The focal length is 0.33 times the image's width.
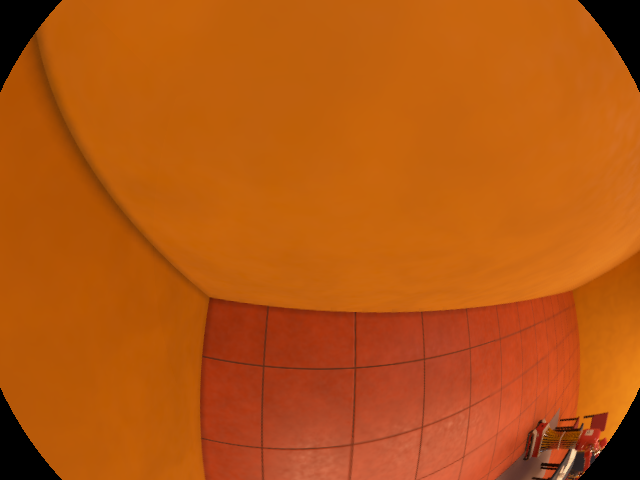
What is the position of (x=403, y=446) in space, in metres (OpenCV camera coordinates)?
(0.632, 1.562, 0.970)

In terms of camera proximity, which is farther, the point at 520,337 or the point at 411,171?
the point at 520,337

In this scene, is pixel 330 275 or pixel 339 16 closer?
pixel 339 16

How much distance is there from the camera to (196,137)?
0.231 m

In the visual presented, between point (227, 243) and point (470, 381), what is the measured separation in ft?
7.297

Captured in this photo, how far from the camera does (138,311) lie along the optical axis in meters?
0.461

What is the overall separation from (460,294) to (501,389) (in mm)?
1751

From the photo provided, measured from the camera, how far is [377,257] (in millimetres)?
564

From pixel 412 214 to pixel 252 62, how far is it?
35.8 cm

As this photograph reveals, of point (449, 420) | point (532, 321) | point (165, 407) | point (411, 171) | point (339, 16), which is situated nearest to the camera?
point (339, 16)

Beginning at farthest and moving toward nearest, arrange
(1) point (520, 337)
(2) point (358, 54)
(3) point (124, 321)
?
(1) point (520, 337)
(3) point (124, 321)
(2) point (358, 54)

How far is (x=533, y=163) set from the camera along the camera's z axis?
0.214 m

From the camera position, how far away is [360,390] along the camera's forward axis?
3.819 ft

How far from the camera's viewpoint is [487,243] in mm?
473

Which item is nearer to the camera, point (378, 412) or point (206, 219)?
point (206, 219)

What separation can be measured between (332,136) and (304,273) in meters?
0.517

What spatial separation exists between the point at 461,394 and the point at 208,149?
228.1cm

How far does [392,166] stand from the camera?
27.9 centimetres

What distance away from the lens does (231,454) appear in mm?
765

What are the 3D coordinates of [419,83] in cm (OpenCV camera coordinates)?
(10.5, -16.6, 16.5)

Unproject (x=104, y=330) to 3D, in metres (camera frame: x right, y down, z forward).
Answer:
(-0.529, 0.222, 0.292)

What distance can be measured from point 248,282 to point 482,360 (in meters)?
2.224

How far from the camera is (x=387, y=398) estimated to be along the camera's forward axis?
1160 millimetres
